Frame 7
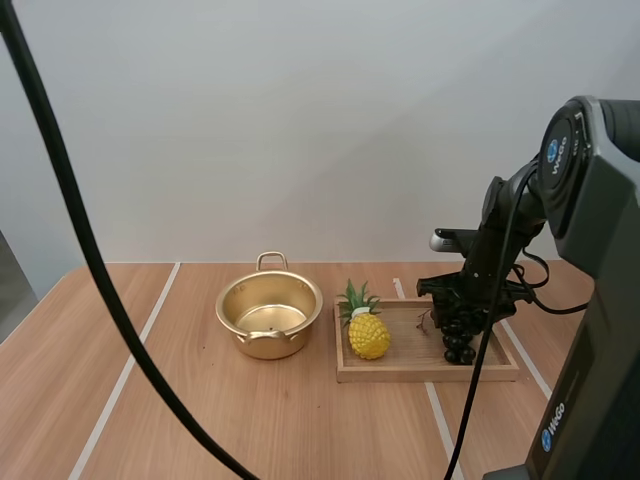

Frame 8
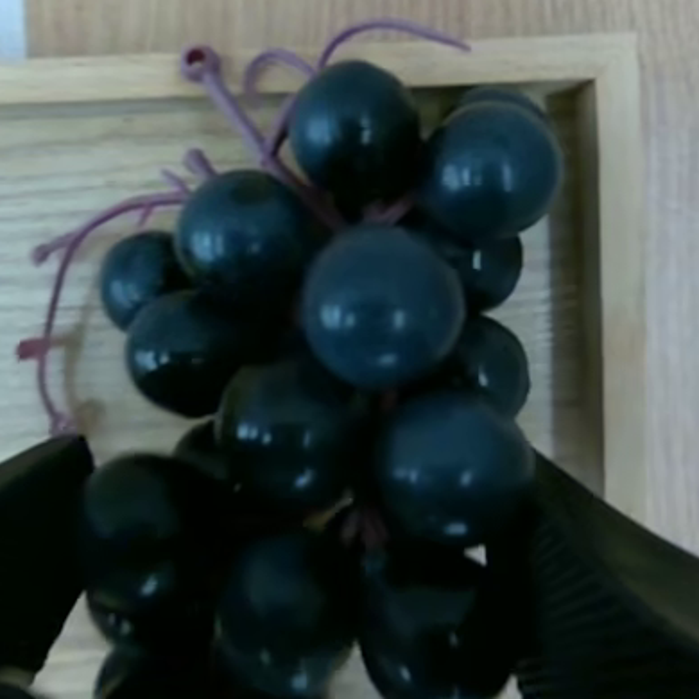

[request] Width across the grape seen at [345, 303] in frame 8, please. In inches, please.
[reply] About 0.8 in across.
